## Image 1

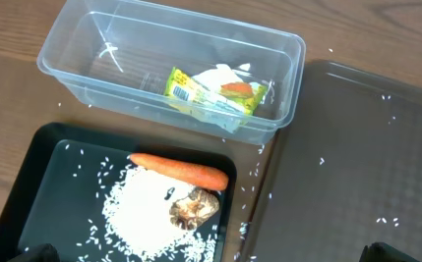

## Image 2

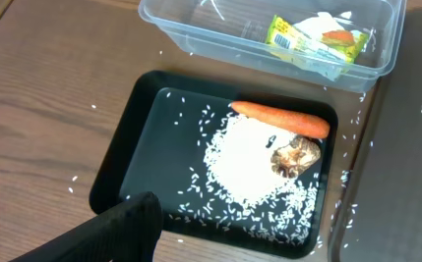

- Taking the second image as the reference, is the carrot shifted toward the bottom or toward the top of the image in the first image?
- Toward the bottom
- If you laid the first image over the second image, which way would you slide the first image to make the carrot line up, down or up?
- Up
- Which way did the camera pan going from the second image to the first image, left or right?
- Right
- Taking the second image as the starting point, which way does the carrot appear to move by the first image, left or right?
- Left
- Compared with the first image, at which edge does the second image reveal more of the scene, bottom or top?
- Bottom
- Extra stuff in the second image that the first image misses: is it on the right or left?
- Left
